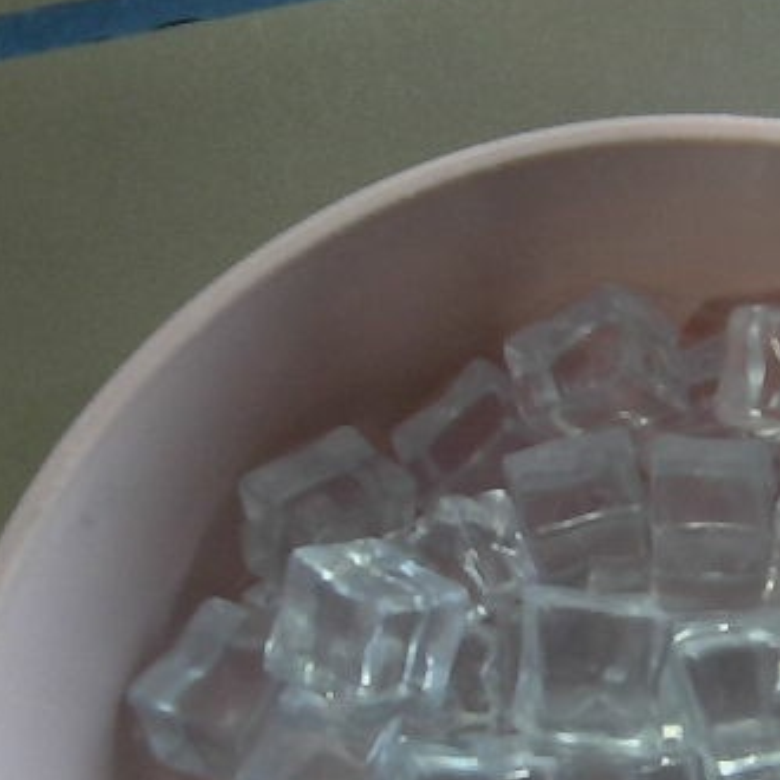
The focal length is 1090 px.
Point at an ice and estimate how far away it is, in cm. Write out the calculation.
Pixel: (334, 490)
Edge pixels: (245, 527), (396, 466)
Size in the image = √((396 - 245)² + (527 - 466)²) = 163 px
Actual size ≈ 2.8 cm
Depth = focal length · actual size / size in the image = 1090 · 2.8 / 163 = 18.7 cm
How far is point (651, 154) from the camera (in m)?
0.148
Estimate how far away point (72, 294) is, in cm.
23.8
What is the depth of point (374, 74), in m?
0.245
